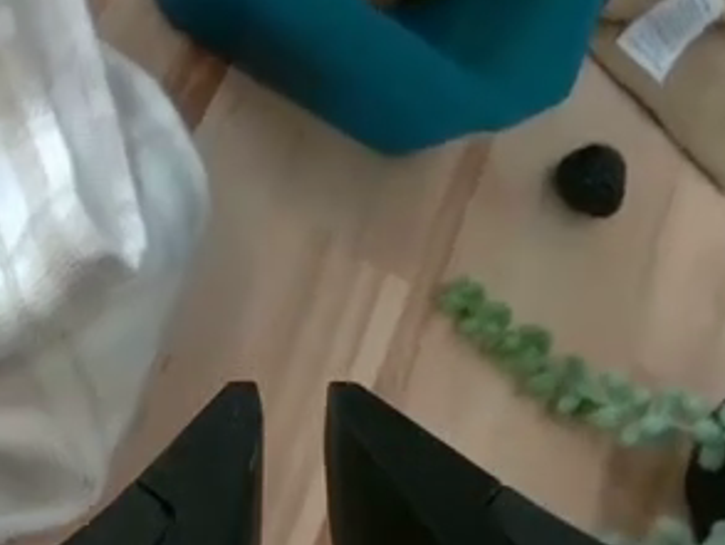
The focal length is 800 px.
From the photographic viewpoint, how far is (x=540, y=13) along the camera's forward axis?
264mm

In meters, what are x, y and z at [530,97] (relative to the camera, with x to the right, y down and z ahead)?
(0.045, -0.048, 0.230)

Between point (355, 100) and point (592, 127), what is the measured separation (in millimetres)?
123

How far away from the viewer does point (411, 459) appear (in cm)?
8.3

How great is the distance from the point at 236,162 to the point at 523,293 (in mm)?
114

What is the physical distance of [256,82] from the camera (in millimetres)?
266

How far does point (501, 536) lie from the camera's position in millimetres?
68

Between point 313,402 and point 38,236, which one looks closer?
point 38,236

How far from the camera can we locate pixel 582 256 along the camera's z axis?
0.32 meters

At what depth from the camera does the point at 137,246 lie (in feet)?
0.64

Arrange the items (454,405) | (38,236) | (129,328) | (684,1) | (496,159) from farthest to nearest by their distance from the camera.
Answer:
1. (684,1)
2. (496,159)
3. (454,405)
4. (129,328)
5. (38,236)

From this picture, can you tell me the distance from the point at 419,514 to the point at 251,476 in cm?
1.7

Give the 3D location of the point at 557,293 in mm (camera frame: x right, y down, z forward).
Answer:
(69, 8, 307)

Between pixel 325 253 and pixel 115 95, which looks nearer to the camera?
pixel 115 95

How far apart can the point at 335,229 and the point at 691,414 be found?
0.13 meters

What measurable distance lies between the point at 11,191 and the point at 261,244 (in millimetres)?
86

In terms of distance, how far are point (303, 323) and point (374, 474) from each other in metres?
0.17

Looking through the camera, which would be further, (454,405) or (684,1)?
(684,1)

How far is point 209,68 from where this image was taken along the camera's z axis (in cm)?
25.9

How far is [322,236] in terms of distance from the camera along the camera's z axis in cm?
26.5

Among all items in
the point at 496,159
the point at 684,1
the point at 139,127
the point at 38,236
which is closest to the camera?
the point at 38,236

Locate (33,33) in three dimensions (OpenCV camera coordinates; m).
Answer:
(-0.087, -0.063, 0.202)

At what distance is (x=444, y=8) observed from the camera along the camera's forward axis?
302 millimetres
